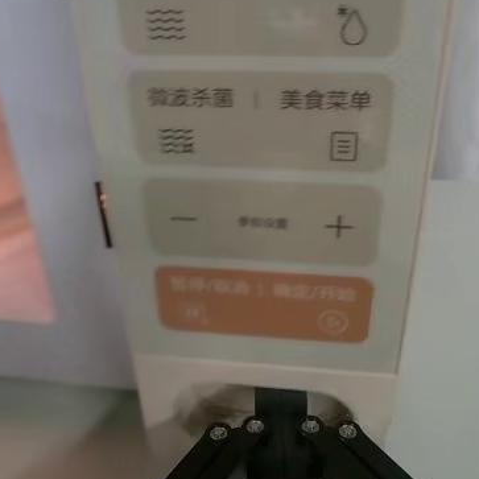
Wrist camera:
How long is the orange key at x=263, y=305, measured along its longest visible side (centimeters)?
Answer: Maybe 5.9 cm.
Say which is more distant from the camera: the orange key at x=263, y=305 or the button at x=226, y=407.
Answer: The button is the farther one.
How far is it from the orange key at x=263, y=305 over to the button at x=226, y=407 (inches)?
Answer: I'd say 1.8 in.
